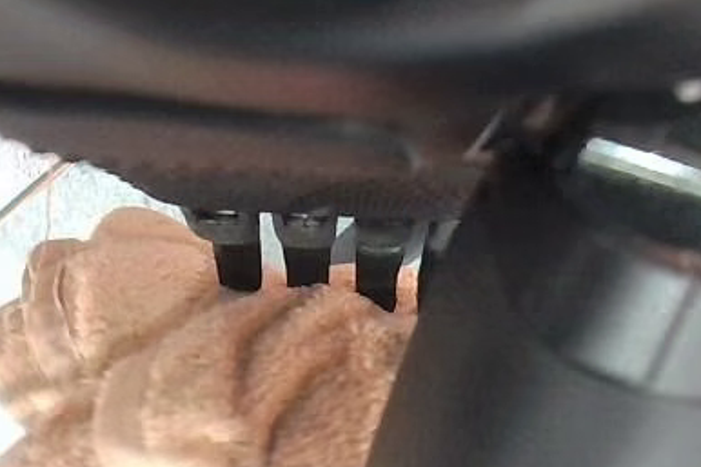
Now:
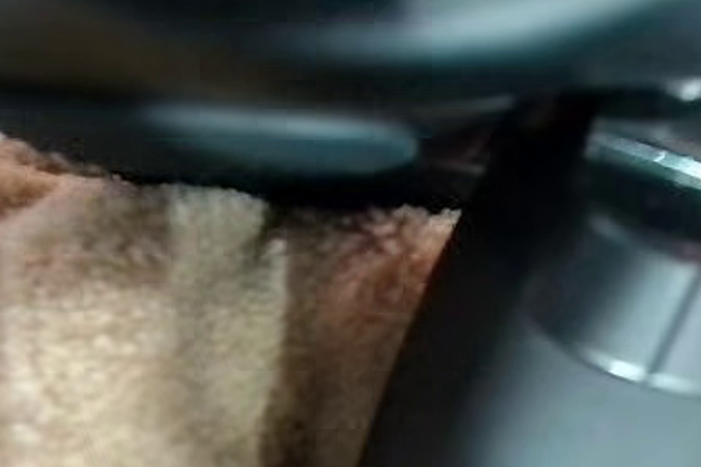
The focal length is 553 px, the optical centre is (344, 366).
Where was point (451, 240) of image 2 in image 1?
on the gripper
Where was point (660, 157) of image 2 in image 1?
moved
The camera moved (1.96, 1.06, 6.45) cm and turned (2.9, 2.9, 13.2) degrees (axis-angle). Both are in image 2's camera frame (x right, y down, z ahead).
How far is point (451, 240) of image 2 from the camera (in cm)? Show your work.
Same point in image 1: it moves with the camera, so can't triangulate
Depth ~ 6.1 cm
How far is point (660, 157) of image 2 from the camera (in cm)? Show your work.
Same point in image 1: it moved, so can't triangulate
Depth ~ 5.2 cm
